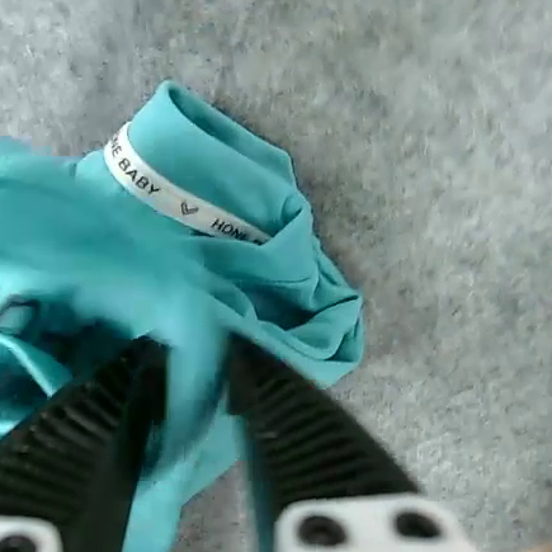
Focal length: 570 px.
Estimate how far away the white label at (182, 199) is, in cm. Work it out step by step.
Real size ≈ 4.2 cm
Edge pixels: (110, 140), (229, 238)
Size in the image = √((229 - 110)² + (238 - 140)²) = 154 px
Depth = focal length · real size / size in the image = 570 · 4.2 / 154 = 15.5 cm
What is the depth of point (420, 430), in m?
0.205
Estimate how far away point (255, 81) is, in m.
0.186
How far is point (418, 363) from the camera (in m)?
0.199
